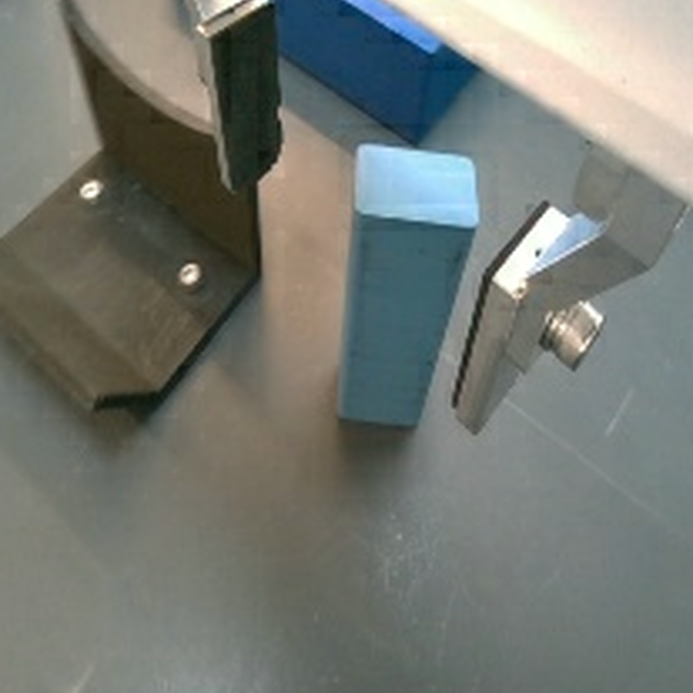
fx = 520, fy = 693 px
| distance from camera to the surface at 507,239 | 31 centimeters |
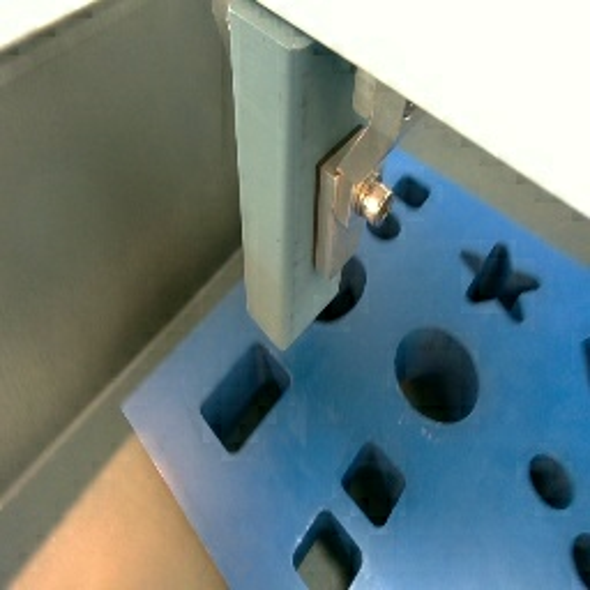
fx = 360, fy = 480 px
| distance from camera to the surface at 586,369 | 18 centimeters |
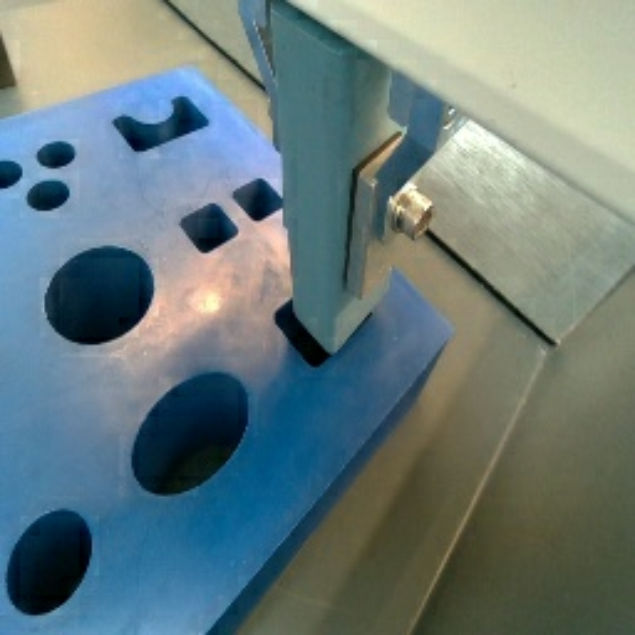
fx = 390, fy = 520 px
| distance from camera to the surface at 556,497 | 16 centimeters |
